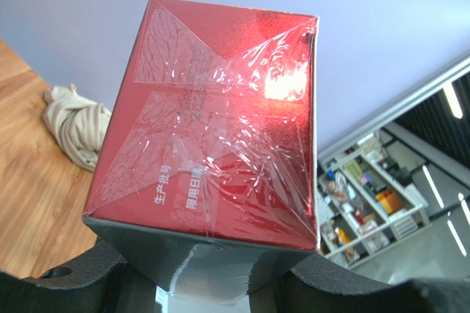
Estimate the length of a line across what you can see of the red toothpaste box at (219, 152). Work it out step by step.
True span ≈ 4.6 cm
Opposite edges: (105, 139), (315, 164)
Apparent span = √((315 − 105)² + (164 − 139)²) = 211 px
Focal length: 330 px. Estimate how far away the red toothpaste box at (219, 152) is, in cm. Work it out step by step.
Distance from the camera = focal length × true span / apparent span = 330 × 4.6 / 211 = 7.2 cm
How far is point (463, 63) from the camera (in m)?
0.751
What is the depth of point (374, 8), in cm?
69.8
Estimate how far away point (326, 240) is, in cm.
441.6
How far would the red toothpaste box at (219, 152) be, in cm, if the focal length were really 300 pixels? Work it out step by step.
Distance from the camera = focal length × true span / apparent span = 300 × 4.6 / 211 = 6.5 cm
